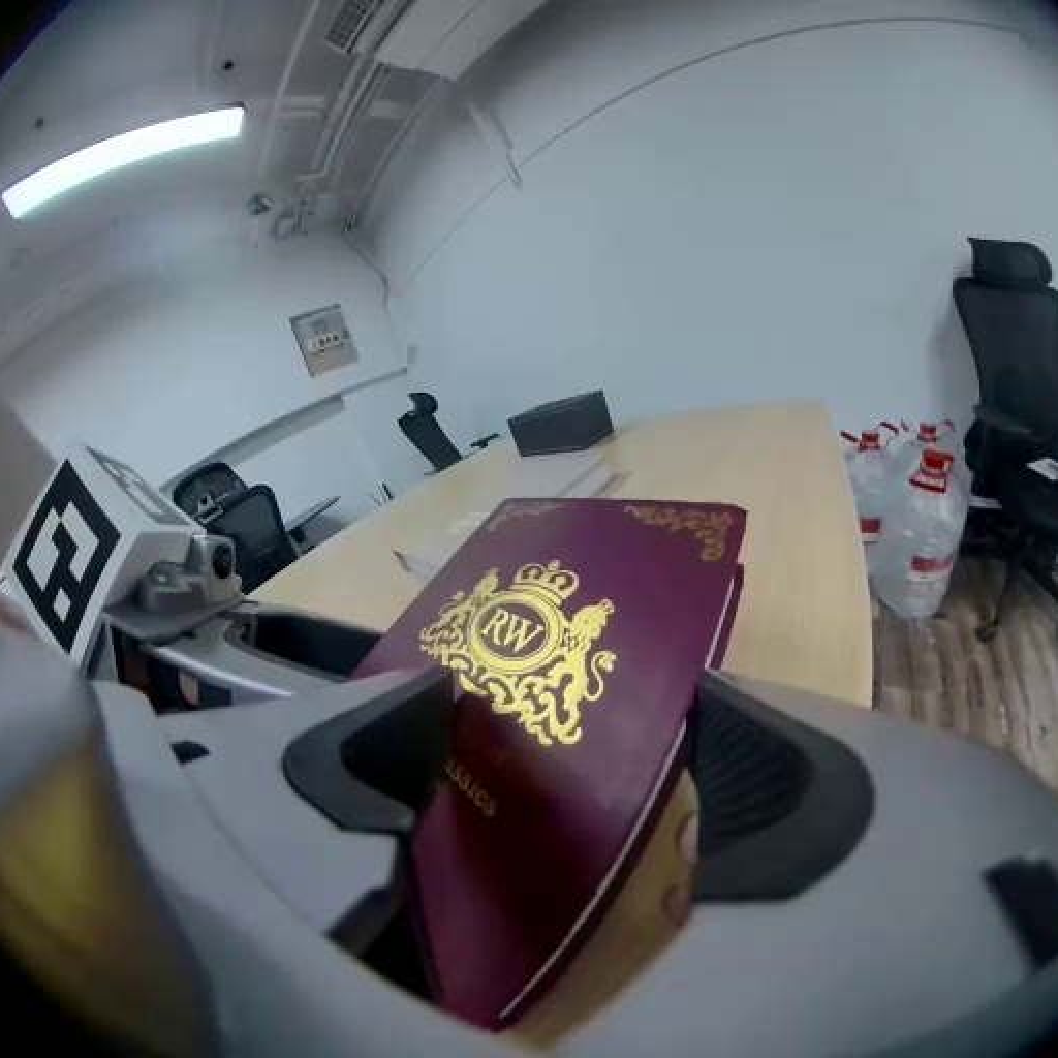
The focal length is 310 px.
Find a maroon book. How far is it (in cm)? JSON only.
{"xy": [577, 618], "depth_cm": 9.9}
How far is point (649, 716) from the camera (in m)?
0.072
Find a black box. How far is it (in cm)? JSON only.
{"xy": [571, 424], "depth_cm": 60.5}
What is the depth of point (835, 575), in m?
0.165
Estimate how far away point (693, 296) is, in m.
1.131
